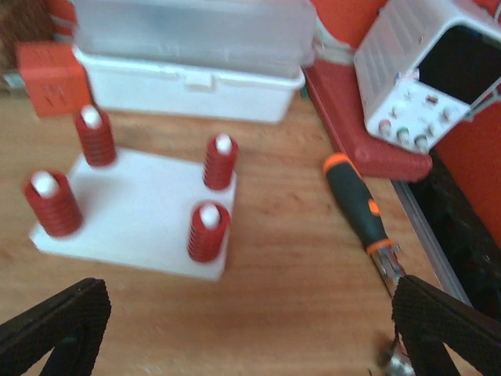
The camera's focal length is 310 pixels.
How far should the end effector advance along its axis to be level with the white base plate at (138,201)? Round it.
Approximately 7 in.
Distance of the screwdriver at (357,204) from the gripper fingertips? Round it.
Approximately 10 in.
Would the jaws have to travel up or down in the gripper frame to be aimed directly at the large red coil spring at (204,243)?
Down.
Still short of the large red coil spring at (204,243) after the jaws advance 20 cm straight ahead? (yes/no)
No.
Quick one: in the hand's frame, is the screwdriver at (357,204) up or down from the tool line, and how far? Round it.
4 in down.
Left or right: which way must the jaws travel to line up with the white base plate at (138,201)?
Left.
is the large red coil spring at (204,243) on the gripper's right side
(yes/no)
No.
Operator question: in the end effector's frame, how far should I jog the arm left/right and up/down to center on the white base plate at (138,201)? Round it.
4 in left and 3 in down.
